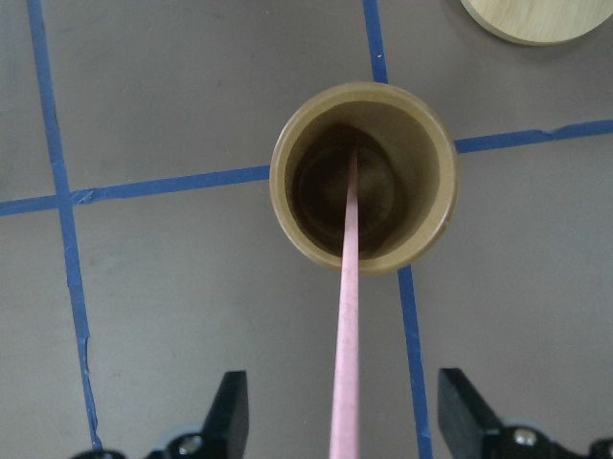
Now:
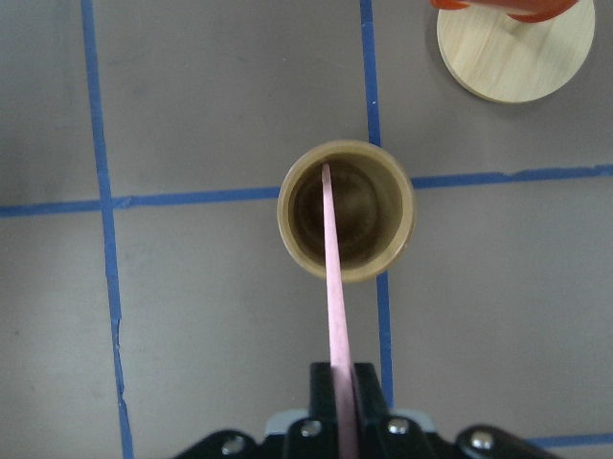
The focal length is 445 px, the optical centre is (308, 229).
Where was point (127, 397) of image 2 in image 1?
[102, 433]
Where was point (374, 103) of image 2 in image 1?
[380, 57]
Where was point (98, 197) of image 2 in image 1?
[53, 192]
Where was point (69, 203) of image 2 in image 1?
[19, 201]
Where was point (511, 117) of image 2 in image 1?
[546, 62]
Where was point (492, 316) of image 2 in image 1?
[541, 307]
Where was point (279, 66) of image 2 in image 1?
[261, 20]
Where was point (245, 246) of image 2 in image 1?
[234, 239]
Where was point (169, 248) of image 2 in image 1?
[142, 248]
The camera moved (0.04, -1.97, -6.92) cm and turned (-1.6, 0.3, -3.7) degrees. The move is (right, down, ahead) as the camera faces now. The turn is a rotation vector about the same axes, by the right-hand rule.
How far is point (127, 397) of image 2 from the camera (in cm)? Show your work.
In image 1: (102, 433)
Lens distortion: small
Without the rotation = (102, 433) rotated by (1.6, -0.3, 3.7) degrees = (89, 405)
Parallax in x = 89 - 127 = -38 px
Pixels from centre = 89 - 308 = -219 px
Depth = (focal length × move right - pixels from centre × move ahead) / parallax = (445 × 0.04 - (-219) × (-6.92)) / (-38) = (17.8 - 1515.48) / (-38) = -1497.68 / (-38) = 39.4 cm
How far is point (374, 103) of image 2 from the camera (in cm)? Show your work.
In image 1: (380, 57)
Lens distortion: small
Without the rotation = (380, 57) rotated by (1.6, -0.3, 3.7) degrees = (390, 48)
Parallax in y = 48 - 103 = -55 px
Pixels from centre = 48 - 229 = -181 px
Depth = (focal length × move down - pixels from centre × move ahead) / parallax = (445 × (-1.97) - (-181) × (-6.92)) / (-55) = (-876.65 - 1252.52) / (-55) = -2129.17 / (-55) = 38.7 cm
